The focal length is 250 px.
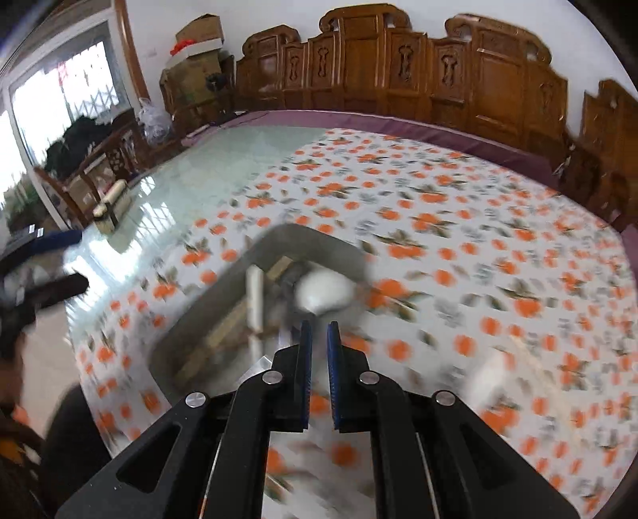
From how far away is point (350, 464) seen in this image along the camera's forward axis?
0.490ft

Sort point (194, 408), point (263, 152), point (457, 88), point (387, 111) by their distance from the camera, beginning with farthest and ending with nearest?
point (387, 111), point (457, 88), point (263, 152), point (194, 408)

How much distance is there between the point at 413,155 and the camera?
0.455 meters

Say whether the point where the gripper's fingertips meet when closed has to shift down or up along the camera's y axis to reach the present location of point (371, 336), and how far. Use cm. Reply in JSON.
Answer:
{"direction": "down", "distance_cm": 2.7}

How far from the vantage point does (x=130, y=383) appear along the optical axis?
208mm

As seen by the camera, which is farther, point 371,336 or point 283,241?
point 283,241

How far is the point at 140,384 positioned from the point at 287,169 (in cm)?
44.9

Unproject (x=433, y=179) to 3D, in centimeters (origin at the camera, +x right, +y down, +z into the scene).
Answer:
(20.8, -16.0, 38.5)

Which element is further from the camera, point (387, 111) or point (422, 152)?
point (387, 111)

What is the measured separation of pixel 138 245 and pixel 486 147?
3.862 feet

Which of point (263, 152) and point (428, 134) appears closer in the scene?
point (263, 152)

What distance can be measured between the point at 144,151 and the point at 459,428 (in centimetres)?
186.5

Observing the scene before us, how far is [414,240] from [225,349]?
25.6cm

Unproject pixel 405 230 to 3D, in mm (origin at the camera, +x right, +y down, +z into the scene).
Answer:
(117, -52, 310)

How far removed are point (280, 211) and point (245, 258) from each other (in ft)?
0.484

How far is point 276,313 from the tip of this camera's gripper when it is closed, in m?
0.129

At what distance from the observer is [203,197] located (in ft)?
1.513

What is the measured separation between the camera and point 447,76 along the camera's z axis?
745 millimetres

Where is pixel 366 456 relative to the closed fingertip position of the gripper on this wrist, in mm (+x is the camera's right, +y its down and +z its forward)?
(38, 113, 23)

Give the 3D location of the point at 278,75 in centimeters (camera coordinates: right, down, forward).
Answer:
(-25.8, -128.7, 124.1)

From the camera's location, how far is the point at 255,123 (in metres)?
1.204

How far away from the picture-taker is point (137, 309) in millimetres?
281

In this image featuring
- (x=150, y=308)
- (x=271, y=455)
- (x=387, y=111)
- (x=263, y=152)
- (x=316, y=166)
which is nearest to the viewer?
(x=271, y=455)

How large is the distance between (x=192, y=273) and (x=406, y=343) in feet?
0.929

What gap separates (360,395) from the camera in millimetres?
74

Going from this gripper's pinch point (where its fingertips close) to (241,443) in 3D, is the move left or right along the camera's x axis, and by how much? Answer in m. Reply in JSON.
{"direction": "left", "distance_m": 0.021}

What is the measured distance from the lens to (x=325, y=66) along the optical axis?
1048 mm
